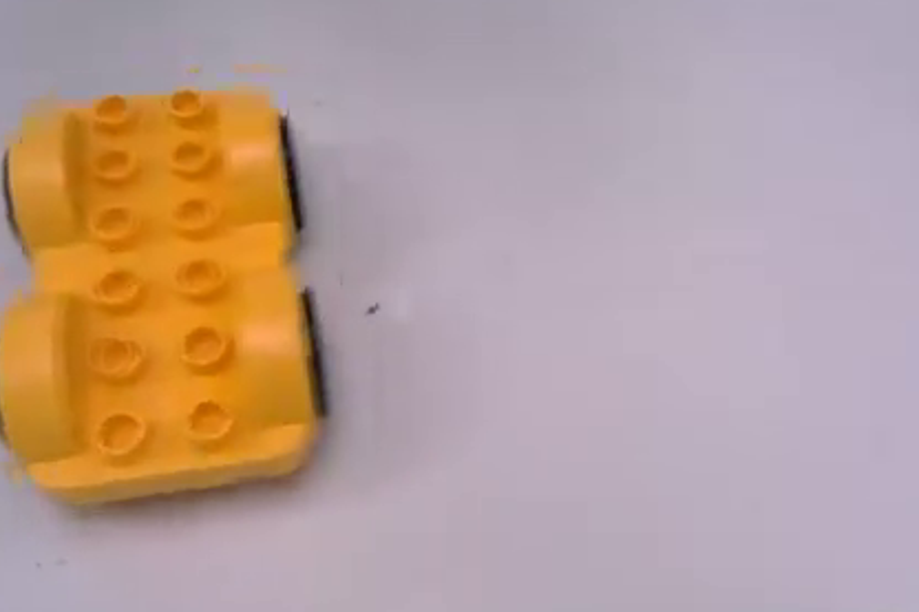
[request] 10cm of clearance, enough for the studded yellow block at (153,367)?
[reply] yes
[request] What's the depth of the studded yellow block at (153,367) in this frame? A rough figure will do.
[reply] About 6in from the camera.
